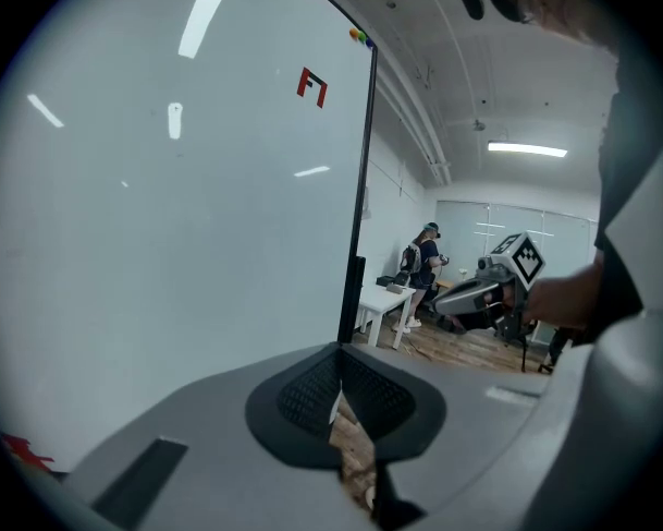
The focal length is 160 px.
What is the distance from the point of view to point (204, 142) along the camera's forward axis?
0.351ft

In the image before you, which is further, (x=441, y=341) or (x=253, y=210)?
(x=441, y=341)

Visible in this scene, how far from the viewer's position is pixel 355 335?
2.035 meters

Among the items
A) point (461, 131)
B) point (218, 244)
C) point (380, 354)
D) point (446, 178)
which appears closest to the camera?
point (380, 354)

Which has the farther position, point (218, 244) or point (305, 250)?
point (305, 250)

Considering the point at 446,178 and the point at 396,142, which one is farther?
the point at 446,178

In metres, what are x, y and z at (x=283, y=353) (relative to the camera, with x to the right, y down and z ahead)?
(-0.073, 0.134, 0.227)

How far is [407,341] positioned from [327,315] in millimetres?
2147

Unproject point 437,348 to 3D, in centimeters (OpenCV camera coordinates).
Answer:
(137.9, 109.3, 180.5)

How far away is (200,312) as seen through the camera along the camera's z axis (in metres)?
0.138

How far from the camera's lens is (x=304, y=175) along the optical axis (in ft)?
0.639

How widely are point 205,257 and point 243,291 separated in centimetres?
5.5

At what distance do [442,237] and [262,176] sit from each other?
3.766 metres

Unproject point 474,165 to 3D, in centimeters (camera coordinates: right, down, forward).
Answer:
(295.3, -207.4, 242.3)

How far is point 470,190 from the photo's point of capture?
2558 mm

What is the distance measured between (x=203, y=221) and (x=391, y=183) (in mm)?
2479

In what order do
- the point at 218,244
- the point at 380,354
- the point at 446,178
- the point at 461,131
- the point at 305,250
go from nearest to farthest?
the point at 380,354 < the point at 218,244 < the point at 305,250 < the point at 461,131 < the point at 446,178

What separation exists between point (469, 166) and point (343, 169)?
4.108 m

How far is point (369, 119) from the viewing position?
263mm

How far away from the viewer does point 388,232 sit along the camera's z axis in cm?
224.5

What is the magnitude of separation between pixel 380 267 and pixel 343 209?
2.104 metres

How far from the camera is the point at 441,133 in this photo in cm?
199.5

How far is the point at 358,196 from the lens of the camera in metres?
0.284
